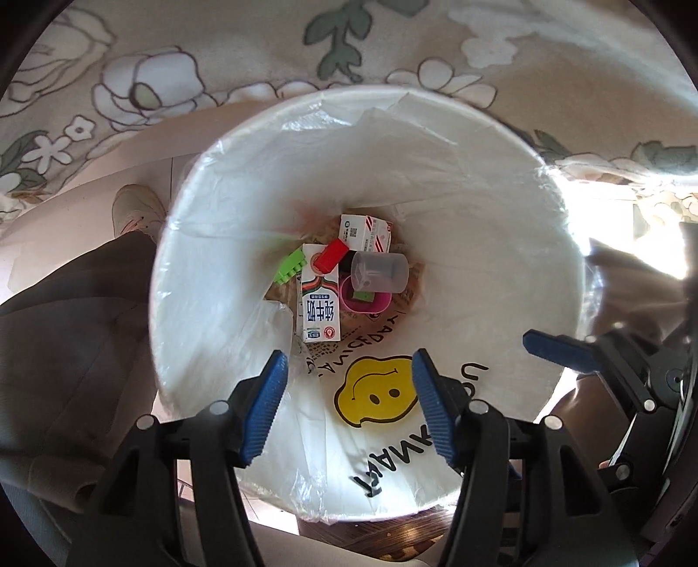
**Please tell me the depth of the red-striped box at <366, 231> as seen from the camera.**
31.2 cm

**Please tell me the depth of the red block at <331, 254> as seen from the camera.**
31.5 cm

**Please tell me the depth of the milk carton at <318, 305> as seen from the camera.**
31.9 cm

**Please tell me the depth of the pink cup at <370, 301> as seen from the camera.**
34.6 cm

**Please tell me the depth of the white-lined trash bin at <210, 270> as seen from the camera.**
11.2 cm

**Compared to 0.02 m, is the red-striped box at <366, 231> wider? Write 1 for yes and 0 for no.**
1

